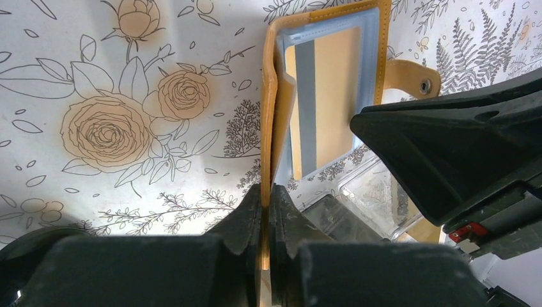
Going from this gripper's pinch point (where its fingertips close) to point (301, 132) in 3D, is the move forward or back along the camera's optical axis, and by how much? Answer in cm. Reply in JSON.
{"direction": "forward", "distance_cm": 3.1}

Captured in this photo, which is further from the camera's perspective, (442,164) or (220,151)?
(220,151)

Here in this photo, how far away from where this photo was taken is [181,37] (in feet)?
0.422

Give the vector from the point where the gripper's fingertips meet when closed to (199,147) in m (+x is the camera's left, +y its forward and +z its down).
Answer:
(0.040, 0.011, -0.024)

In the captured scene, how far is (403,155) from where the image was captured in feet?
0.517

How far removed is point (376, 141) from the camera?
0.169 m

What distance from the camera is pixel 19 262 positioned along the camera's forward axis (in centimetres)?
11.9

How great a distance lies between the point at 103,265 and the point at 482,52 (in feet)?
1.038

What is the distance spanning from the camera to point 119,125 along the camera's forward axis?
134 millimetres

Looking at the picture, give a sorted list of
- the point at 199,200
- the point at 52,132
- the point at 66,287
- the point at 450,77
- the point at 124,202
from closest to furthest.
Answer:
the point at 66,287, the point at 52,132, the point at 124,202, the point at 199,200, the point at 450,77

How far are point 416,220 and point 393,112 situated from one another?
0.086 metres

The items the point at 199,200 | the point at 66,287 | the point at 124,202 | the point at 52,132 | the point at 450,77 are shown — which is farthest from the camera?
the point at 450,77

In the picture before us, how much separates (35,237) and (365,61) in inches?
8.00

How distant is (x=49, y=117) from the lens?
0.119 meters

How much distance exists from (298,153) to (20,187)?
0.150 m

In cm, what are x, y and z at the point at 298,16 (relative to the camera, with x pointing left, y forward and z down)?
(-1.4, 14.8, -7.6)

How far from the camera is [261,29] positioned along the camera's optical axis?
14.4 centimetres

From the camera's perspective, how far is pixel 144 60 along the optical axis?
0.413 feet

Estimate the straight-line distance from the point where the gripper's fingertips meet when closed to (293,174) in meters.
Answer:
0.056

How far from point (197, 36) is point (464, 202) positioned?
0.153 metres

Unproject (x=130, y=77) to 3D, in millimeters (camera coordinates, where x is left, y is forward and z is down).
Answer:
(66, 127, -36)

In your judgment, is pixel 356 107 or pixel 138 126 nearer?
pixel 138 126

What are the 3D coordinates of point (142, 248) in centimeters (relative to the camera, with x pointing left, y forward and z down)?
(1.5, 3.2, 1.1)

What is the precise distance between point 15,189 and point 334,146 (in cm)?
18.4

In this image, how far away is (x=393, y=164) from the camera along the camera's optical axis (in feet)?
0.544

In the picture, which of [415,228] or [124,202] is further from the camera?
[415,228]

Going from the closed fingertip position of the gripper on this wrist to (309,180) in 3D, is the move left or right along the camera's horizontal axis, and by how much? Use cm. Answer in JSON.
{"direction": "right", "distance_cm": 3.2}
